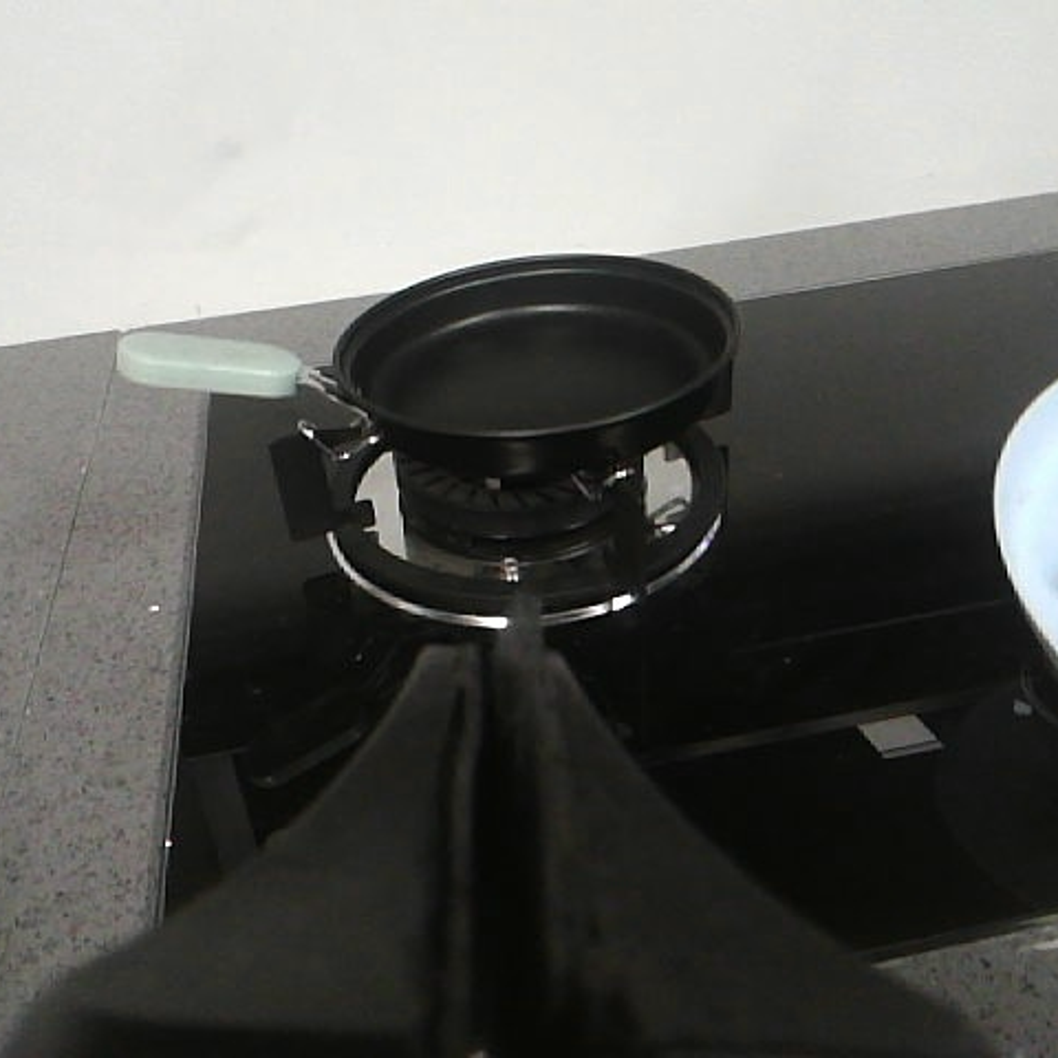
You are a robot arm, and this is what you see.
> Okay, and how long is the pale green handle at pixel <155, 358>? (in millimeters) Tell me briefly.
63 millimeters.
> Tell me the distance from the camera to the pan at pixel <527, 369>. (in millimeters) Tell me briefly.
Roughly 474 millimeters.
